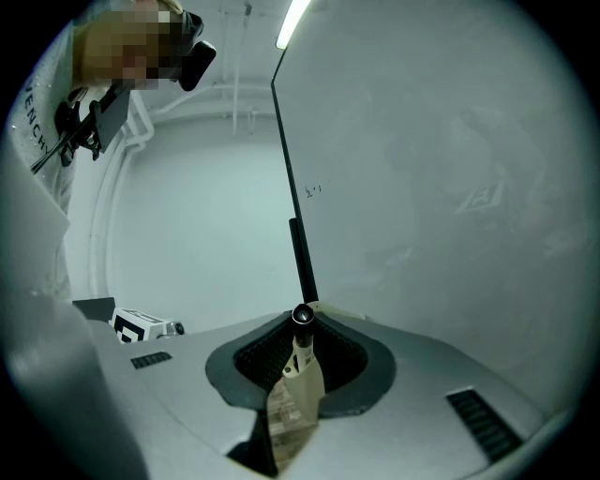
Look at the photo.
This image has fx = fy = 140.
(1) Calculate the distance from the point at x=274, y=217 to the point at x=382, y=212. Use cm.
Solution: That's roughly 158.6 cm.
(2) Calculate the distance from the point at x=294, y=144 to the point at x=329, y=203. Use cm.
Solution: That's roughly 17.3 cm.
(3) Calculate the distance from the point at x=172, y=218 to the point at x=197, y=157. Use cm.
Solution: That's roughly 87.7 cm.
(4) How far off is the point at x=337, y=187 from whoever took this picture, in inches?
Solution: It's roughly 6.9 in from the lens.
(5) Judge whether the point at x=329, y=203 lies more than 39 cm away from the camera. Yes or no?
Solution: no
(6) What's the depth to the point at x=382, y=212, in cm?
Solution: 12.4 cm from the camera.
